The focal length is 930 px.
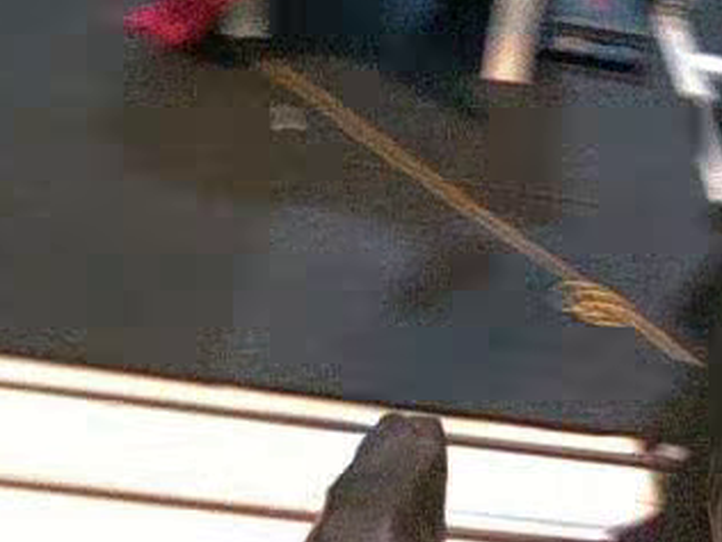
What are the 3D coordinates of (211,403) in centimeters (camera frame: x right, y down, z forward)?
(-15.1, 13.7, 96.5)

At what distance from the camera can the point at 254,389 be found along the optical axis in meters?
0.980

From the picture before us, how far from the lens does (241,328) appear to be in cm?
104.8

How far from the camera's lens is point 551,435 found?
0.962 meters

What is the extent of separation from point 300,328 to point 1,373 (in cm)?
30.4

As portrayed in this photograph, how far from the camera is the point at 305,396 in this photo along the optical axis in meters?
0.979

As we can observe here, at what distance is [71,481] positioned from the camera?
891 millimetres

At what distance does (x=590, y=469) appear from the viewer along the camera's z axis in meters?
0.929

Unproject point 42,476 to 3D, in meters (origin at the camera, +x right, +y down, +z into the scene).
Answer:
(-0.293, 0.193, 0.892)

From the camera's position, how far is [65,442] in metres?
0.924

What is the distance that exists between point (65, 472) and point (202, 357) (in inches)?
7.16

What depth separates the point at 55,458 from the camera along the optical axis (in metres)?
0.910

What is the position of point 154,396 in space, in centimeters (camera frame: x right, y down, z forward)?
(-20.8, 13.0, 97.0)

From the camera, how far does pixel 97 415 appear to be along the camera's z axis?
3.120 feet
